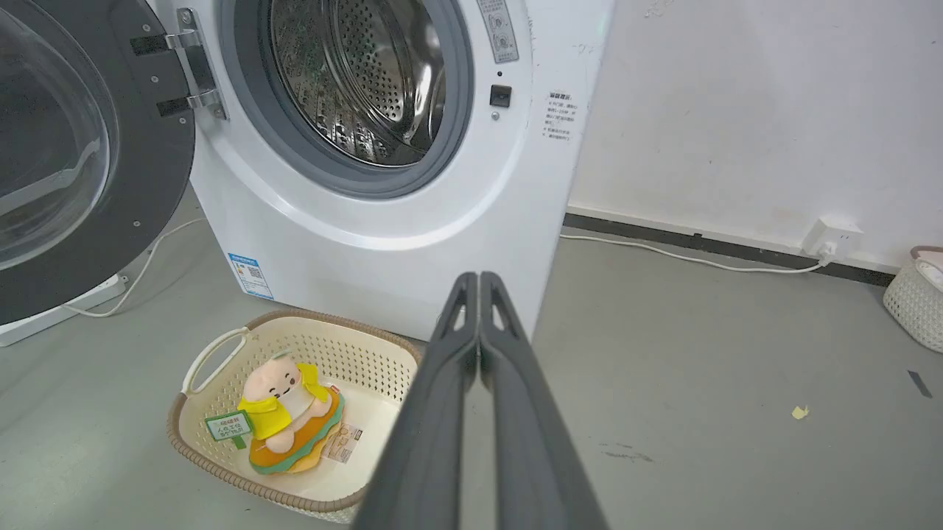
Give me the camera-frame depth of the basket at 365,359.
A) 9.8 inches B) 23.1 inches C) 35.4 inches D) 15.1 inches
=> B)
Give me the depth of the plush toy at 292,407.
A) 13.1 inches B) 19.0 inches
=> B)
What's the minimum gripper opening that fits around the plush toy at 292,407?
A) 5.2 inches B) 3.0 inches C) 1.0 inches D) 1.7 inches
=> A)
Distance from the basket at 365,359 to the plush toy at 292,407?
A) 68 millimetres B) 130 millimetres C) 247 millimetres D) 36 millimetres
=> B)
